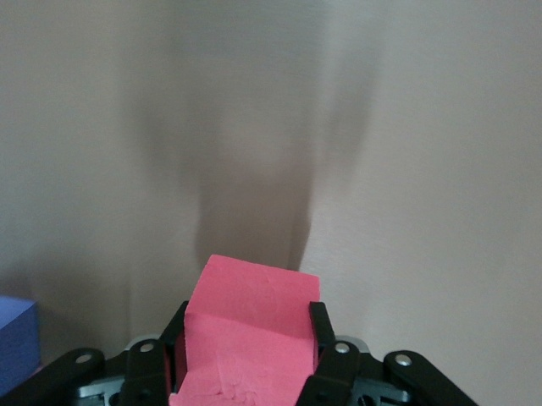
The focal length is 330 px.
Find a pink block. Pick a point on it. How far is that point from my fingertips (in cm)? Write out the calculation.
Where the fingertips would meet: at (253, 330), depth ≈ 16.4 cm
Pink block: at (251, 346), depth ≈ 13.7 cm
Ahead = object depth - fingertip depth = 13.7 - 16.4 = -2.7 cm
Right of the fingertips ≈ 0.1 cm
Down from the fingertips ≈ -0.4 cm
Distance = √(ahead² + right² + down²) = √((-2.7)² + 0.1² + (-0.4)²) = 2.7 cm
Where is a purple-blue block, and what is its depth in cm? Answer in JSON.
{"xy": [19, 338], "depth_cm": 23.1}
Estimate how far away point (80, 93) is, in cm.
19.4
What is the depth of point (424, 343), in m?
0.235
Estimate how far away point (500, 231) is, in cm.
20.7
